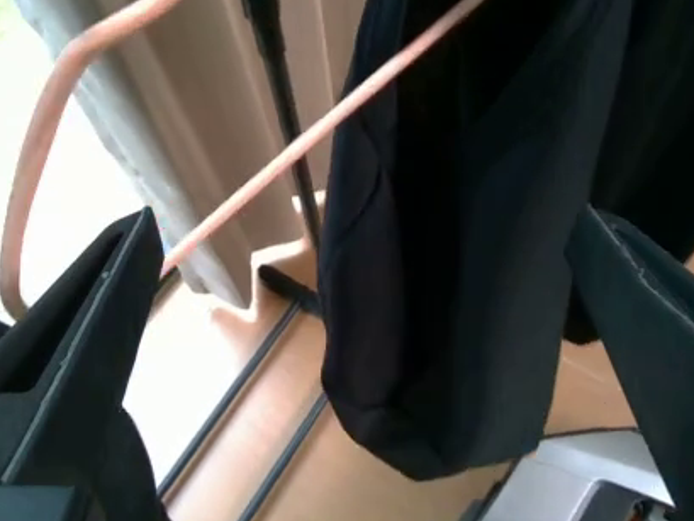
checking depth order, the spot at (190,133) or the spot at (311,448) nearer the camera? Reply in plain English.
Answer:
The nearer one is the spot at (190,133).
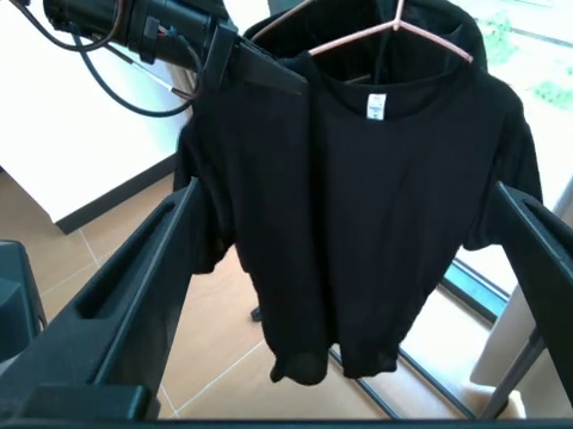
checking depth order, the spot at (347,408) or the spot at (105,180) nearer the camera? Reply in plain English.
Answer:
The nearer one is the spot at (347,408).
